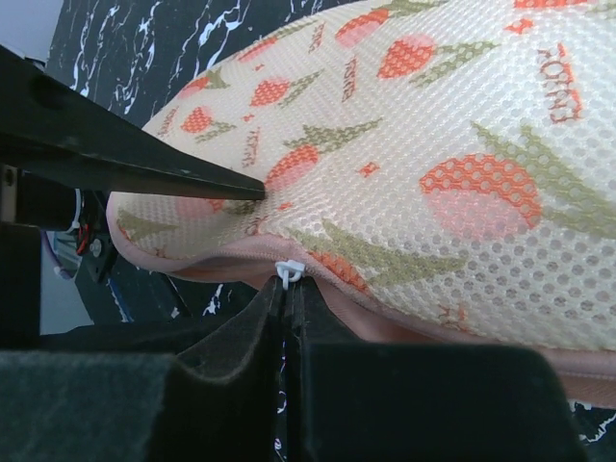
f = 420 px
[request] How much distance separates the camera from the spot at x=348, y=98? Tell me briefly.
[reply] The spot at x=348, y=98 sits 15.1 centimeters from the camera.
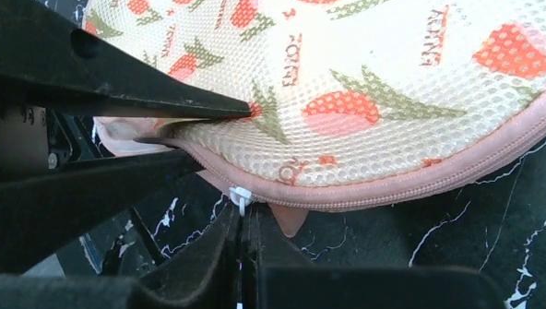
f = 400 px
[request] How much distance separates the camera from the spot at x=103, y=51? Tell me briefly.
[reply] The spot at x=103, y=51 sits 11.0 centimeters from the camera.
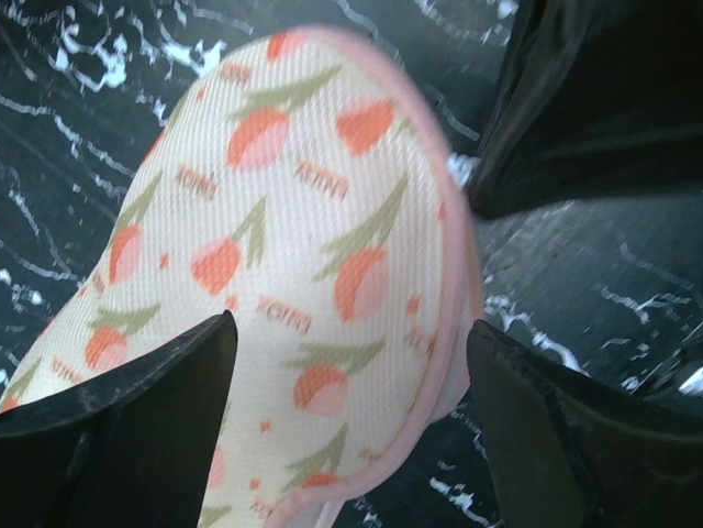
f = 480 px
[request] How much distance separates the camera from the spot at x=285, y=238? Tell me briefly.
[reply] The spot at x=285, y=238 sits 17.5 centimeters from the camera.
